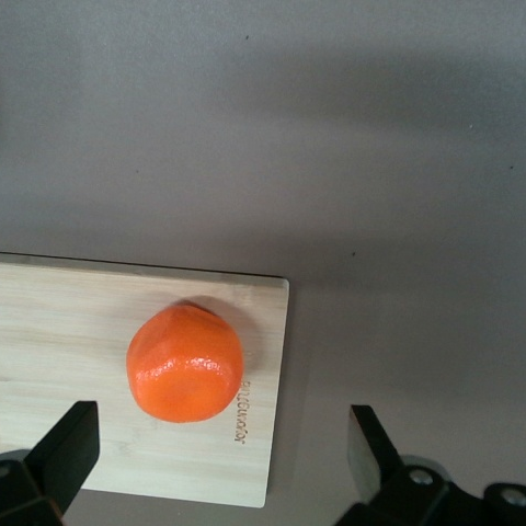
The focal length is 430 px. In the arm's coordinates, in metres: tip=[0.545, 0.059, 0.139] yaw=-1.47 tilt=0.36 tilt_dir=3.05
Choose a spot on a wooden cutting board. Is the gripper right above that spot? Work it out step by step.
Wooden cutting board: pixel (39, 329)
Going straight down, the gripper lands at: (250, 268)
Error right in the picture ≈ -0.156 m
Error up in the picture ≈ -0.045 m
Picture right, in the arm's axes = (cos(yaw), sin(yaw)) = (cos(-1.47), sin(-1.47)) = (0.101, -0.995)
Picture up, in the arm's axes = (-sin(yaw), cos(yaw)) = (0.995, 0.101)
Move = error right × picture right + error up × picture up = -0.156 × (0.101, -0.995) + (-0.045) × (0.995, 0.101) = (-0.061, 0.151) m
New position = tip + move = (0.545, 0.059) + (-0.061, 0.151) = (0.484, 0.210) m
Length of the move = √((-0.061)² + 0.151²) = 0.163 m
Lined up (within 0.02 m)? 0.163 ≥ 0.02, so no
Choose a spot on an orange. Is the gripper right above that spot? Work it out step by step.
Orange: pixel (185, 355)
Going straight down, the gripper lands at: (250, 268)
Error right in the picture ≈ -0.034 m
Error up in the picture ≈ -0.026 m
Picture right, in the arm's axes = (cos(yaw), sin(yaw)) = (cos(-1.47), sin(-1.47)) = (0.101, -0.995)
Picture up, in the arm's axes = (-sin(yaw), cos(yaw)) = (0.995, 0.101)
Move = error right × picture right + error up × picture up = -0.034 × (0.101, -0.995) + (-0.026) × (0.995, 0.101) = (-0.029, 0.031) m
New position = tip + move = (0.545, 0.059) + (-0.029, 0.031) = (0.516, 0.090) m
Length of the move = √((-0.029)² + 0.031²) = 0.042 m
Lined up (within 0.02 m)? 0.042 ≥ 0.02, so no
